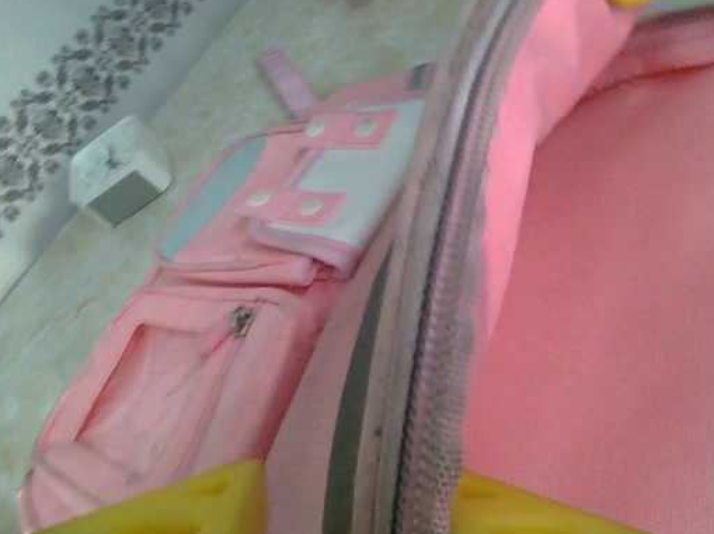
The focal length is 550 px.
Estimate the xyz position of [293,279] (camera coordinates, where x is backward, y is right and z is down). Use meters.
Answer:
(-0.231, -0.027, 0.005)

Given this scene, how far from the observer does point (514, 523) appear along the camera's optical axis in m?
0.071

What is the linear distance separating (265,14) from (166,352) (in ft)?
1.627

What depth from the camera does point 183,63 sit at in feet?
2.064

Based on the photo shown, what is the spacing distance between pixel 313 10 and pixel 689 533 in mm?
586

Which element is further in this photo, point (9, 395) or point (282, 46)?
point (282, 46)

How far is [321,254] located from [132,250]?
302mm

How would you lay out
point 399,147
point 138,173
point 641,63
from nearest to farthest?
point 641,63 → point 399,147 → point 138,173

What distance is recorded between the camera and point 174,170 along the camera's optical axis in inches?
20.51

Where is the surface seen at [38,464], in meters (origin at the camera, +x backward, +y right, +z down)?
(-0.264, -0.159, 0.099)

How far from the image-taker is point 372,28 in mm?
522

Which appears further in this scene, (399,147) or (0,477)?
(0,477)

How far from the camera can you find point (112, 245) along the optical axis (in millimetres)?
492

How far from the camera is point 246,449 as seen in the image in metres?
0.197

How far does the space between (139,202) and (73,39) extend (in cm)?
18.2

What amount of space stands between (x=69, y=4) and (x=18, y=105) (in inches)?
4.33

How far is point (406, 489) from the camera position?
0.231 ft

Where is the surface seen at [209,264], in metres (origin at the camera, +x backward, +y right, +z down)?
(-0.263, -0.071, -0.001)

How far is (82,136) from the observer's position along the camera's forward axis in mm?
555

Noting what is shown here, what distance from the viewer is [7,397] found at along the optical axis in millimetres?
430

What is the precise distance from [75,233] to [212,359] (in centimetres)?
37.4

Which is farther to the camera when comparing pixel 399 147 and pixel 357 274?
pixel 399 147

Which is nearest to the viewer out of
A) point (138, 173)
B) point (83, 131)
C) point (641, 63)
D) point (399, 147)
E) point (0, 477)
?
point (641, 63)
